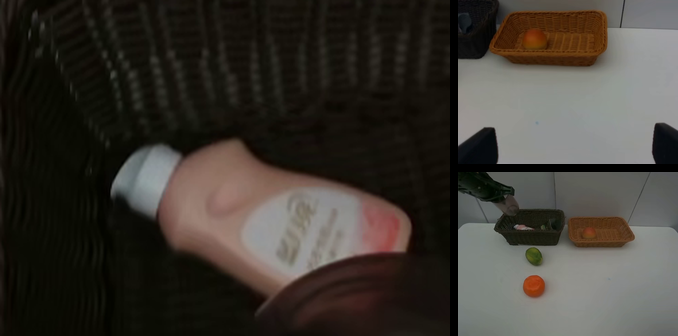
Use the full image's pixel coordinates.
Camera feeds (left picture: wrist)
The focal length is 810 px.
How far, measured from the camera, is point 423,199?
34.4cm

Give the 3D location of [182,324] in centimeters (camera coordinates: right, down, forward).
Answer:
(-1.7, 6.1, 32.0)

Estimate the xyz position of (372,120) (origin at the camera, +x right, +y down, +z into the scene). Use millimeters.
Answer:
(65, -21, 360)

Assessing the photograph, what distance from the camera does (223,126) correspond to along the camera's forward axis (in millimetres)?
361

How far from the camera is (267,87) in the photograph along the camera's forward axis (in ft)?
1.18

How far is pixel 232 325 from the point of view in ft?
1.05

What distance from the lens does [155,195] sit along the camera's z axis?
0.31 metres

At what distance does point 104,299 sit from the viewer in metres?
0.32

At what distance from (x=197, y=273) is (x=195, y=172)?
4.6 centimetres

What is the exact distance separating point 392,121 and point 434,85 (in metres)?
0.03

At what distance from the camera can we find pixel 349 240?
286 millimetres

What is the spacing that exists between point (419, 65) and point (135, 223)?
0.14m

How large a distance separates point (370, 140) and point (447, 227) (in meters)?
0.05

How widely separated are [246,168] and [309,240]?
0.128ft

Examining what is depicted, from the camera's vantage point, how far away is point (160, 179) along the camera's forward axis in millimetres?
308

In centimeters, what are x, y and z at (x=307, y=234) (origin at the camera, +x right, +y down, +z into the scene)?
(2.9, 2.3, 28.7)

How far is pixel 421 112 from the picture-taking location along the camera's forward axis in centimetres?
36.3
